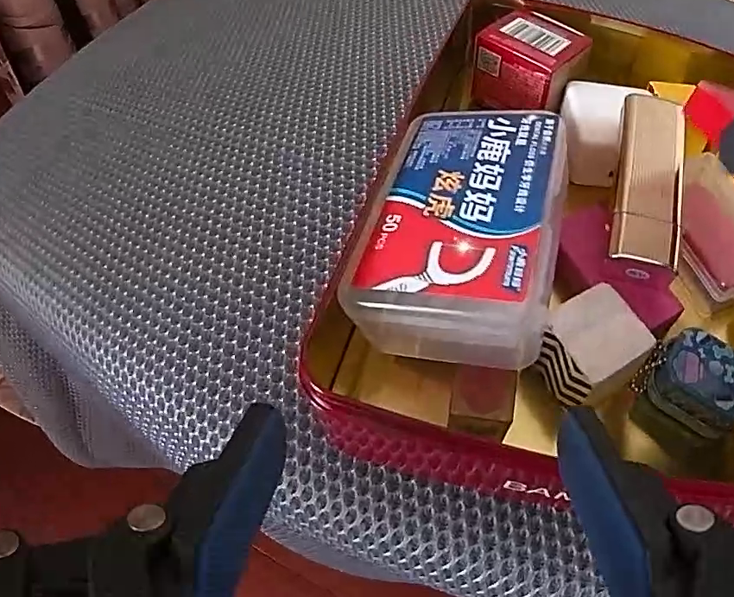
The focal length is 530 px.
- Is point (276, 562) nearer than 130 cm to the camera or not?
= Yes
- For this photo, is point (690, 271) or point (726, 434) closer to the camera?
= point (726, 434)
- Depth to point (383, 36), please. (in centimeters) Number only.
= 31.5
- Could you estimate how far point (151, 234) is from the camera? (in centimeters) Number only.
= 24.0
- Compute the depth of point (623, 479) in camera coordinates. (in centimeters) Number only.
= 8.0
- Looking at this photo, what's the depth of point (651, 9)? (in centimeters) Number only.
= 33.3
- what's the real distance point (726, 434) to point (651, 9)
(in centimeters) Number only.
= 34.4
